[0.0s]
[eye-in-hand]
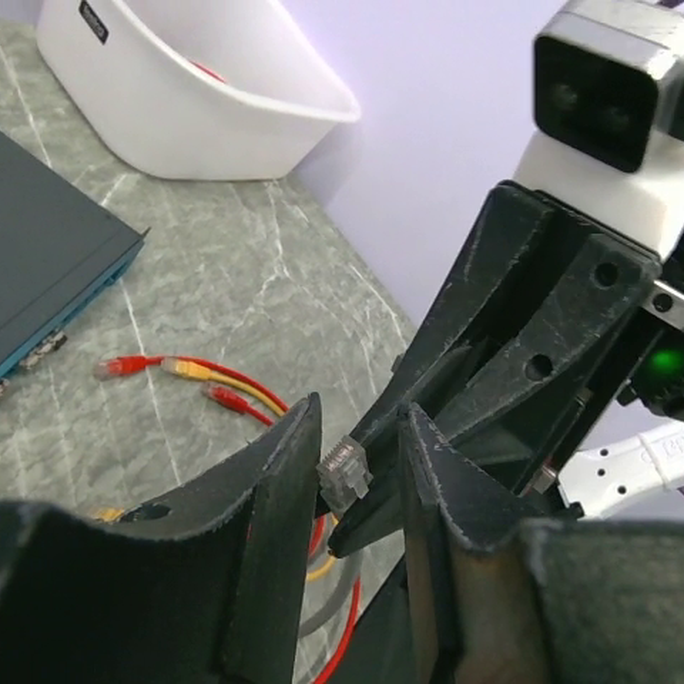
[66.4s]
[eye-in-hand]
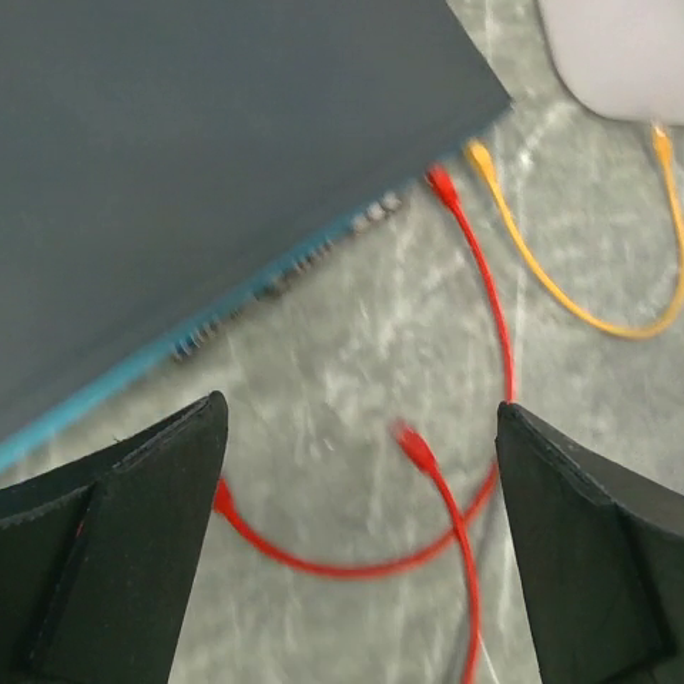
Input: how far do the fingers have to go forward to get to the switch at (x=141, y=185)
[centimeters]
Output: 15.1 cm.
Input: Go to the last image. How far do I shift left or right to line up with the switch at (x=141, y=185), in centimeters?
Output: Left 11.5 cm.
